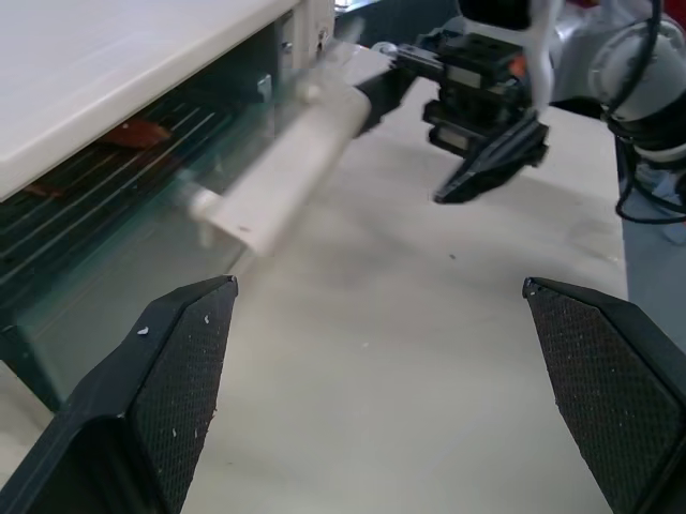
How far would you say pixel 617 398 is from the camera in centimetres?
6.9

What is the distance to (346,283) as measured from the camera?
13.22 inches

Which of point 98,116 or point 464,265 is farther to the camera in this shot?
point 464,265

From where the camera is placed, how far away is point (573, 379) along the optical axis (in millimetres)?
83

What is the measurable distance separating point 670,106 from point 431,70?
0.173 metres

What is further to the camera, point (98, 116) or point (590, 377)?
point (98, 116)

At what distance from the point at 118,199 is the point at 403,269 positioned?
0.216 metres

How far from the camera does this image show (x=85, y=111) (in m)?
0.142

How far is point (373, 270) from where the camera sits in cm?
34.9

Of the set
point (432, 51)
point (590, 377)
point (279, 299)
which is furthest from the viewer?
point (279, 299)

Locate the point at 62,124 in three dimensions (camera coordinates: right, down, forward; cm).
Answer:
(-9.1, -4.4, 13.6)

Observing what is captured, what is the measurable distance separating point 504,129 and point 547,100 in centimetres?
3.9

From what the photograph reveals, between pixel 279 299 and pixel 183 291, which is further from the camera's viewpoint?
pixel 279 299

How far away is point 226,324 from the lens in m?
0.097

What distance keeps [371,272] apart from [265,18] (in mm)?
199

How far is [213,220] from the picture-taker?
6.82 inches

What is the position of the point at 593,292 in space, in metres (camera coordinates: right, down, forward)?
(0.051, 0.007, 0.085)

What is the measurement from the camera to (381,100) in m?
0.241

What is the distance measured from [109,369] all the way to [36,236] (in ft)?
0.675

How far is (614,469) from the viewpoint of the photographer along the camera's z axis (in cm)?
6.9

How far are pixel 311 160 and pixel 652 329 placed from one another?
156mm

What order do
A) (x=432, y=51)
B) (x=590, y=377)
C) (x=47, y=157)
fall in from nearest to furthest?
(x=590, y=377) < (x=47, y=157) < (x=432, y=51)

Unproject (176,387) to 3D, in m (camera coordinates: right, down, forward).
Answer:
(-0.027, 0.021, 0.069)
